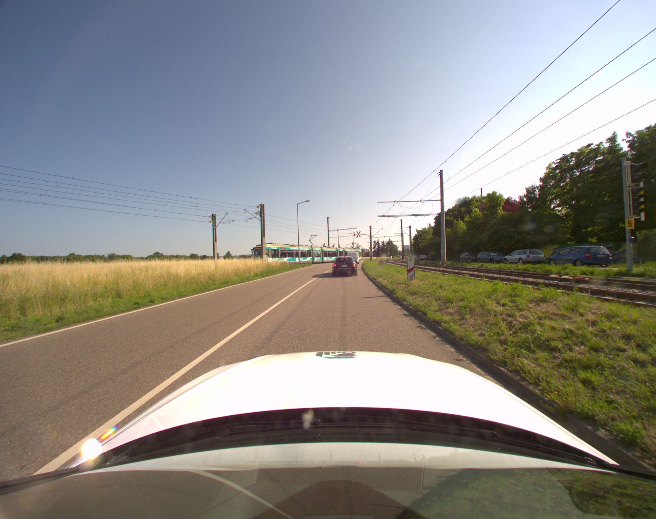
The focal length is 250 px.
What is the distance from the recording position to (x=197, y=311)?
23.0ft

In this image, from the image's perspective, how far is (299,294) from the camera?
31.4 feet

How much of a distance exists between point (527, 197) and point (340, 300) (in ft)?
124

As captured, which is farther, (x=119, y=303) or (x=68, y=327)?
(x=119, y=303)

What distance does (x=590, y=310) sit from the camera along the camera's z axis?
3718 mm

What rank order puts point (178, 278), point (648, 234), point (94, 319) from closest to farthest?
point (94, 319) < point (178, 278) < point (648, 234)

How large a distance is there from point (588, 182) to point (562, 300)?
4177cm

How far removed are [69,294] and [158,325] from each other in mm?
4365

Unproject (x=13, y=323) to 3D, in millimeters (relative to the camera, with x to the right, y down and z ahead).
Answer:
(-7477, 1500, 5742)

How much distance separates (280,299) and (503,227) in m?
32.1

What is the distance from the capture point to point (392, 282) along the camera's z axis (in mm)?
10808

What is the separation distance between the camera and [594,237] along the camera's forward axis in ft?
96.1

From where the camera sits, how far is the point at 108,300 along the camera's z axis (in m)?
8.32

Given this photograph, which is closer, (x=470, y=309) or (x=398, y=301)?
(x=470, y=309)

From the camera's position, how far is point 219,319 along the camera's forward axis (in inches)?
237

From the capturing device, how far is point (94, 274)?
1033cm

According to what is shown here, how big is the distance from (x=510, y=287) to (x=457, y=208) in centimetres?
5043

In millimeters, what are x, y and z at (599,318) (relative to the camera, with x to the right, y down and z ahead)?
(3665, 815, 3365)

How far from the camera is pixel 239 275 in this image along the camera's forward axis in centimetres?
1784

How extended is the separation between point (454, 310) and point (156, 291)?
11371mm

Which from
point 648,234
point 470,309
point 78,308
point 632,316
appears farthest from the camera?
point 648,234

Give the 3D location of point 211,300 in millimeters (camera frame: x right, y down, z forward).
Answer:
(-4306, 1481, 8769)

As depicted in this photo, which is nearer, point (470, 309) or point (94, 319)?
point (470, 309)
